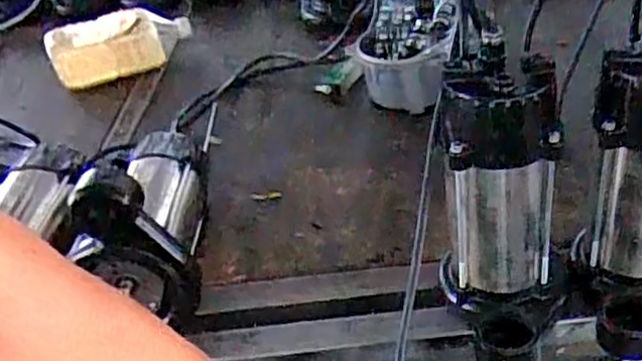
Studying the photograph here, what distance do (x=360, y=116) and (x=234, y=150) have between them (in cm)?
19.3

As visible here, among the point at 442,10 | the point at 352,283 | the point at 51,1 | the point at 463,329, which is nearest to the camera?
the point at 463,329

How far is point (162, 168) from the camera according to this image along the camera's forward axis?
0.765 metres

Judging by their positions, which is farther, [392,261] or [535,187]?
[392,261]

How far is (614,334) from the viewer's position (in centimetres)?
58.6

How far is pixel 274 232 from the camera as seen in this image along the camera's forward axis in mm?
796

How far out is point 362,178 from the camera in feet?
2.867

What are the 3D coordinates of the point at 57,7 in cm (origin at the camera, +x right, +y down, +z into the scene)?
(-47.7, -31.7, 141.4)

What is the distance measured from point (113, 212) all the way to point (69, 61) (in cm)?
57.2

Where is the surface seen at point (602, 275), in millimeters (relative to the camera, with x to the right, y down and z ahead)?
(253, 86, 604)

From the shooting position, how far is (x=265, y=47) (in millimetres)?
1194

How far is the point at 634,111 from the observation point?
1.688 ft

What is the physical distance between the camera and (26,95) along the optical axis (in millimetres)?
1185

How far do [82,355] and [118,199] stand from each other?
0.969 ft

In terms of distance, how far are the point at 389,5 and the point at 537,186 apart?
55.8 cm

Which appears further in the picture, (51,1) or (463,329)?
(51,1)

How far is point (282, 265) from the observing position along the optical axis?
2.452 ft

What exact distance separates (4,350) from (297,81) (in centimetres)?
82.4

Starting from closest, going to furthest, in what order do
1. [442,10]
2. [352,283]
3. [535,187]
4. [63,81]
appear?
[535,187] < [352,283] < [442,10] < [63,81]

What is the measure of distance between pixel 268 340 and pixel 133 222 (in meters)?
0.159

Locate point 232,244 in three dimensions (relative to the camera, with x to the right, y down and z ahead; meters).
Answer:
(-0.094, 0.070, 0.783)

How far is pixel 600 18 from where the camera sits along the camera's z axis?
892mm
